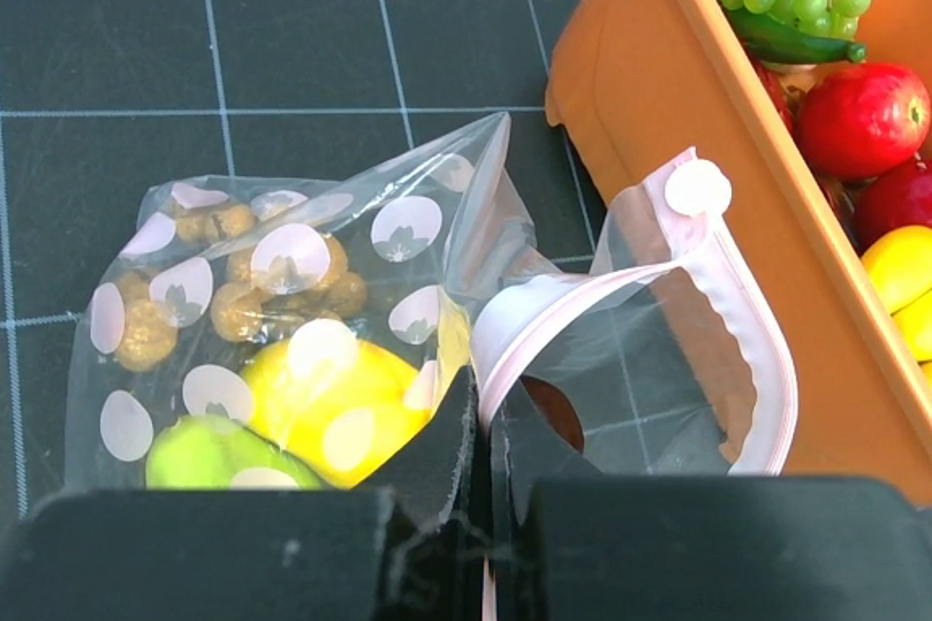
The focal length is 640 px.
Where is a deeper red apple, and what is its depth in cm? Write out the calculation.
Location: (863, 122)
Endpoints: (839, 72), (888, 169)
Size in pixels = sqrt((888 - 839)^2 + (169 - 72)^2) = 109 px
Actual size: about 7.4 cm
Depth = focal length * actual size / size in pixels = 640 * 7.4 / 109 = 43.4 cm
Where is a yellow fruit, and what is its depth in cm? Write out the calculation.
Location: (913, 256)
Endpoints: (890, 233), (926, 290)
Size in pixels = sqrt((926 - 890)^2 + (290 - 233)^2) = 67 px
Actual size: about 3.6 cm
Depth = focal length * actual size / size in pixels = 640 * 3.6 / 67 = 34.4 cm
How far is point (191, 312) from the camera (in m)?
0.30
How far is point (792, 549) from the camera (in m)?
0.03
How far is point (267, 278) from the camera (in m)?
0.31
